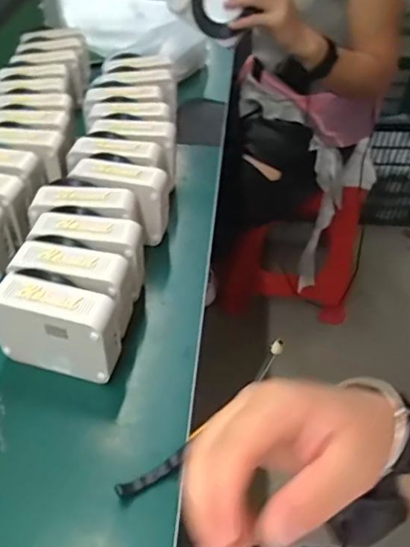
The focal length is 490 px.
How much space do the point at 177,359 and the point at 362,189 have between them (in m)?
0.848

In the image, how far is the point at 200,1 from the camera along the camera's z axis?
0.757m

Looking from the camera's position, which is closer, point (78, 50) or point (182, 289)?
point (182, 289)

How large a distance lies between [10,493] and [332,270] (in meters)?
1.074

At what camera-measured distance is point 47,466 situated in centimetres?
44.2

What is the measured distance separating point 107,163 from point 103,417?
319 mm

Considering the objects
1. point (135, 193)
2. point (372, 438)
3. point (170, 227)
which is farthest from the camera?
point (170, 227)

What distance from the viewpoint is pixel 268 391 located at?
26.8 cm

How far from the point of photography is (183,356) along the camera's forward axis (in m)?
0.561

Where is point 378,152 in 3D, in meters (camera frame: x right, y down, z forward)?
(0.523, -0.374, 1.607)

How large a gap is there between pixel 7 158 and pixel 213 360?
1.087 meters

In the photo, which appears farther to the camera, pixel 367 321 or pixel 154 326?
pixel 367 321

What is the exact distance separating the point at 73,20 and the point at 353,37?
683mm

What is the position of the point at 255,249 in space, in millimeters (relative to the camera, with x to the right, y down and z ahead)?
(126, -62, 1323)

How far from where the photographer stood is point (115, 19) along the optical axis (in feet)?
3.821

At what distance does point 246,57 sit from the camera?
3.843 ft

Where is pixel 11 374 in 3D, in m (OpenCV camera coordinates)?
(-0.210, 0.110, 0.504)

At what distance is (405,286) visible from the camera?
5.267 feet

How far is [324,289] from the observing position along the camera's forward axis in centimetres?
136.0

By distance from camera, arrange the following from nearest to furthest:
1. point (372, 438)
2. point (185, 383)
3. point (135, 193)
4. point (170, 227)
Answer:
point (372, 438)
point (185, 383)
point (135, 193)
point (170, 227)

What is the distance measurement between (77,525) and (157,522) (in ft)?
0.234

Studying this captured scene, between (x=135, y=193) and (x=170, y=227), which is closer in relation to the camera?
(x=135, y=193)

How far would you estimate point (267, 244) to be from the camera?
1.802m
